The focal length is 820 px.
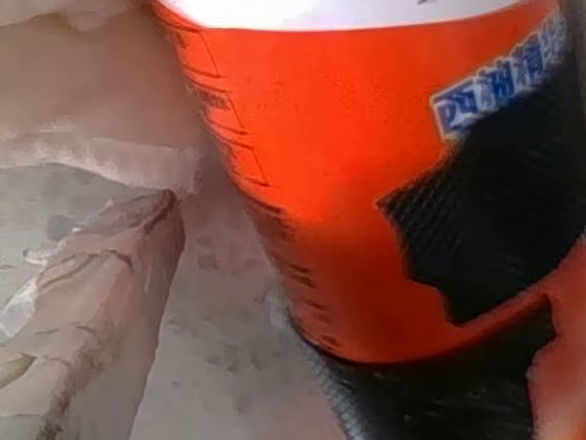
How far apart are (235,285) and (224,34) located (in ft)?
0.20

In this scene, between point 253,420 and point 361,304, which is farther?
point 253,420

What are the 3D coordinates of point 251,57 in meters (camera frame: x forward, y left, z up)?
(0.096, 0.004, 0.018)

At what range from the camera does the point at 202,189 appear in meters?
0.14

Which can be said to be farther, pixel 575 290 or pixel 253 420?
pixel 253 420

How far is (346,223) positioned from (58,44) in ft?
0.14

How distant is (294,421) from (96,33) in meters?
0.09

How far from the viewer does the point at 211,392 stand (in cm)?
15.1

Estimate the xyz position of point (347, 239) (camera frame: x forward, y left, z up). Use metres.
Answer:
(0.106, -0.008, -0.003)

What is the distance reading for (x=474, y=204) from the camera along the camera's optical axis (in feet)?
0.33

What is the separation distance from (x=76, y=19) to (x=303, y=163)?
33 mm

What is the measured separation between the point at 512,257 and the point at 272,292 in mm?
59

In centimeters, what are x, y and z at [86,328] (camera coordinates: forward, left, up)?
(10.2, 2.4, -1.3)

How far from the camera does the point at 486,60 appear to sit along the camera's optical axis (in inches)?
3.74

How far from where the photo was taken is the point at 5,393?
92 millimetres

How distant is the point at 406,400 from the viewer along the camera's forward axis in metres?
0.12

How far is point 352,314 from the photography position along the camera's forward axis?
0.11 meters

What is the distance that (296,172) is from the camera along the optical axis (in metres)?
0.10

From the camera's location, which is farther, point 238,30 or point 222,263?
point 222,263

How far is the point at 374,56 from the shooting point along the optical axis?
3.61 inches
